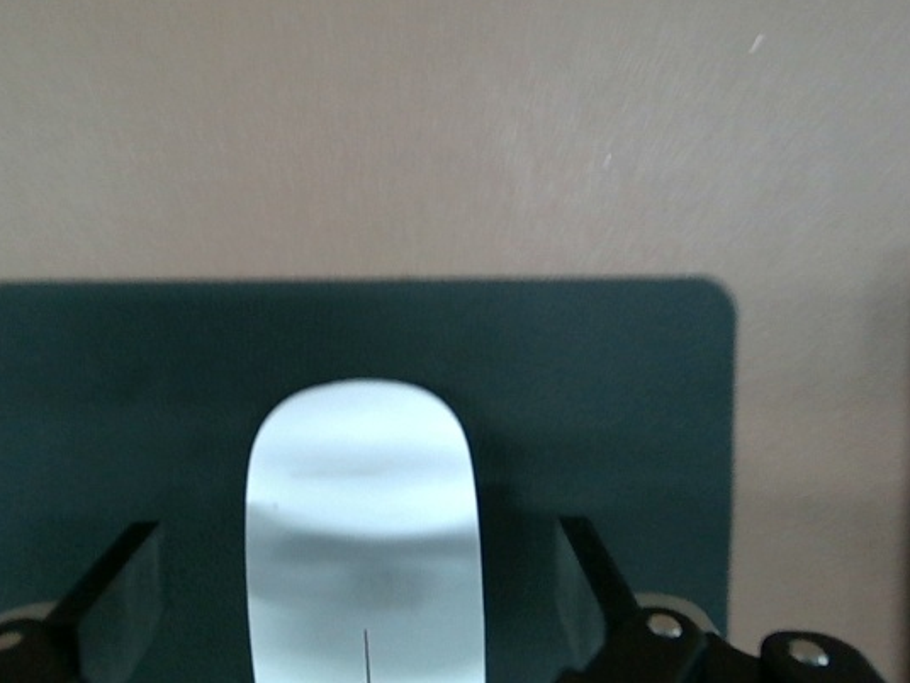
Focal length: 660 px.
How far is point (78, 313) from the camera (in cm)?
17.5
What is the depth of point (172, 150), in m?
0.172
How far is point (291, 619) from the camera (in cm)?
16.3
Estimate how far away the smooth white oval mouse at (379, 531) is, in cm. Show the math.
Real size: about 5.9 cm
Opposite edges: (245, 531), (479, 531)
Size in pixels = 479 - 245 = 234 px
Depth = focal length * real size / size in pixels = 660 * 5.9 / 234 = 16.6 cm
